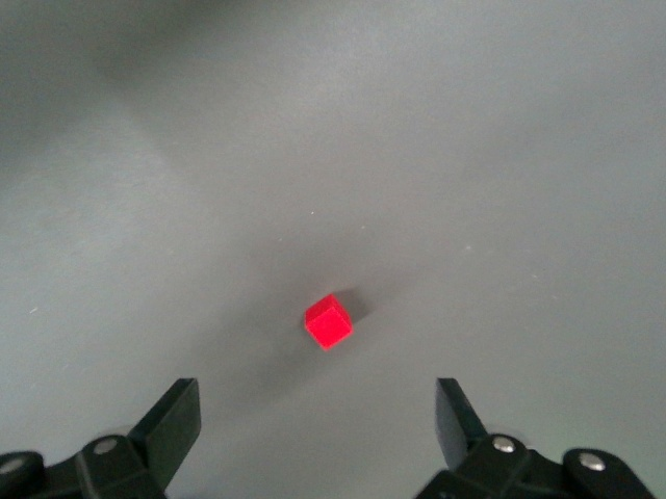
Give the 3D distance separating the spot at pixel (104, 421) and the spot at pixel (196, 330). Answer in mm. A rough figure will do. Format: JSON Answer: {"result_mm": 162}
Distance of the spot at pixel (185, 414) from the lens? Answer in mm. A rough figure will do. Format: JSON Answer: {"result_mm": 140}
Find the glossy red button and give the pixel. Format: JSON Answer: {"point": null}
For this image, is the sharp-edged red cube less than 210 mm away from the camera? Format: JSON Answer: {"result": false}
